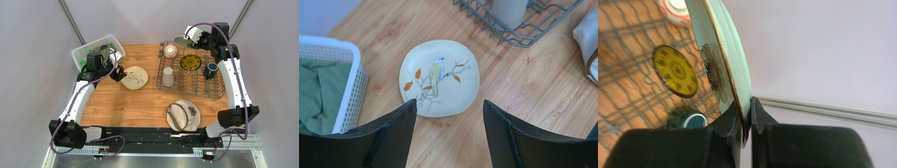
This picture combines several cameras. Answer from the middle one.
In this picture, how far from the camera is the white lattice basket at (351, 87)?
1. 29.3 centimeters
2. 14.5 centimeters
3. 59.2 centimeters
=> 1. 29.3 centimeters
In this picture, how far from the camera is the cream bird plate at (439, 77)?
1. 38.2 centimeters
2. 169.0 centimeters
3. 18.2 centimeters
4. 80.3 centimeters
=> 1. 38.2 centimeters
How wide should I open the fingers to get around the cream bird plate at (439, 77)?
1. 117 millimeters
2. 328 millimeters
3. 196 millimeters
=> 3. 196 millimeters
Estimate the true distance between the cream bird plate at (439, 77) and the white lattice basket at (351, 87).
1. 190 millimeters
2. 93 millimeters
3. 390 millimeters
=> 1. 190 millimeters
